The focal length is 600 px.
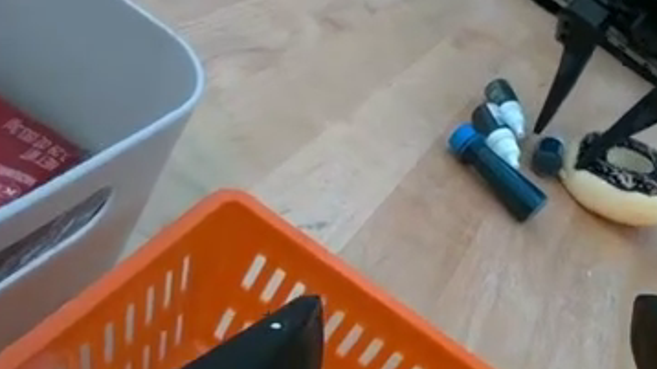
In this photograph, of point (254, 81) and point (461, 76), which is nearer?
point (254, 81)

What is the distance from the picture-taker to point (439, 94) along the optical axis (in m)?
0.386

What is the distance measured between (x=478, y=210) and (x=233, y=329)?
0.167 metres

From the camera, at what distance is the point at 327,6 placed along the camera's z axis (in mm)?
408

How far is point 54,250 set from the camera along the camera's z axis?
0.151 metres

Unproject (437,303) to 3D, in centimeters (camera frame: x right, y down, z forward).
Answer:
(4.8, 5.2, 25.6)

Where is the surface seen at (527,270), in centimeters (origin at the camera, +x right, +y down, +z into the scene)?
(10.3, 4.5, 29.5)

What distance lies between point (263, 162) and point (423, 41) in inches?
8.01

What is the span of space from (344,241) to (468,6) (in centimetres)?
33.6

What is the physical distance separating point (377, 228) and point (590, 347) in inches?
4.75

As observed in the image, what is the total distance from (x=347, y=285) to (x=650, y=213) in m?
0.266

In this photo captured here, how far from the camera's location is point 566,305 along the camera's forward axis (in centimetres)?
28.8

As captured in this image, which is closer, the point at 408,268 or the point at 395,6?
the point at 408,268

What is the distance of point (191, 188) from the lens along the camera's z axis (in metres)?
0.252

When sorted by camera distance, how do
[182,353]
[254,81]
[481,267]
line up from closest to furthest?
1. [182,353]
2. [481,267]
3. [254,81]

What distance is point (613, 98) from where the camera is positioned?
51.6 cm

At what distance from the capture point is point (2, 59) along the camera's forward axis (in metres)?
0.203

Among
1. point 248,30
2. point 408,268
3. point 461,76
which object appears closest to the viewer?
point 408,268

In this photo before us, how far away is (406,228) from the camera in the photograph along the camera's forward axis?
0.284 meters

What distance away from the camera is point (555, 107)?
36.7 cm

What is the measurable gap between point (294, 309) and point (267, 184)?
0.561 ft

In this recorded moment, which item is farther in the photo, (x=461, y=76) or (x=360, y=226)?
(x=461, y=76)

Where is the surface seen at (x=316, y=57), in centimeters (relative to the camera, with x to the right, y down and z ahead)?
(-0.5, -7.4, 35.8)
